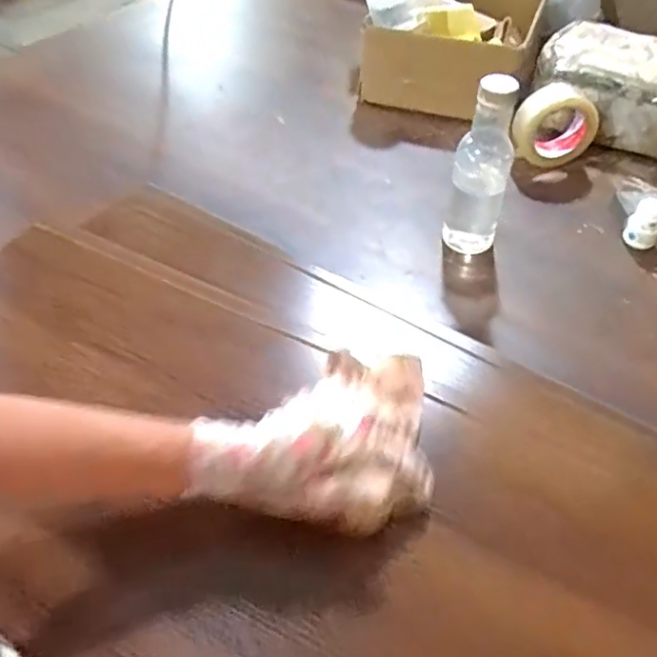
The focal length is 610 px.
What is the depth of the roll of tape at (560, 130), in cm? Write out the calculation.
Opposite edges: (511, 126), (599, 126)
Physical span ≈ 12.5 cm
Span in pixels = 599 - 511 = 88 px
Depth = focal length * physical span / span in pixels = 610 * 12.5 / 88 = 86.6 cm
